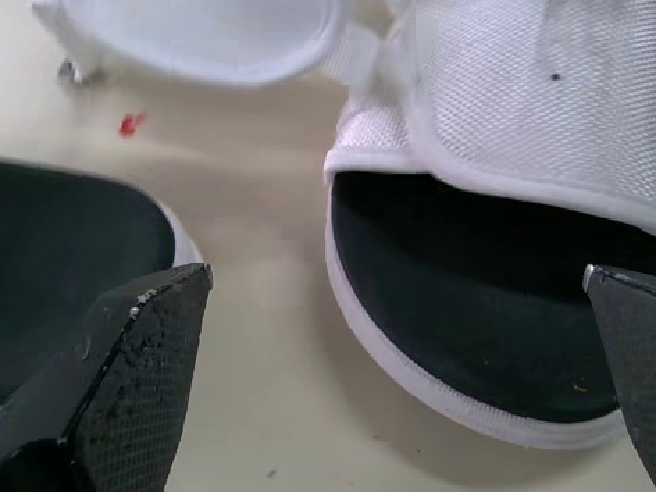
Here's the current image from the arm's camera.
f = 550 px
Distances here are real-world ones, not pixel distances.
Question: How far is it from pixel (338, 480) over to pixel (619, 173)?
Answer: 10.0 centimetres

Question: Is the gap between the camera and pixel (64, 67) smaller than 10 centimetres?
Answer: No

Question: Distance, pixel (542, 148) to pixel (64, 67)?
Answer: 20.6 centimetres

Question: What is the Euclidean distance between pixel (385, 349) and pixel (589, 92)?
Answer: 8.1 centimetres

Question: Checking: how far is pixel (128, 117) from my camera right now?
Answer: 22.2 centimetres

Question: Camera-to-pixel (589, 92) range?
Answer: 13.0 centimetres

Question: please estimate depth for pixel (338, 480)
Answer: 13.6 centimetres

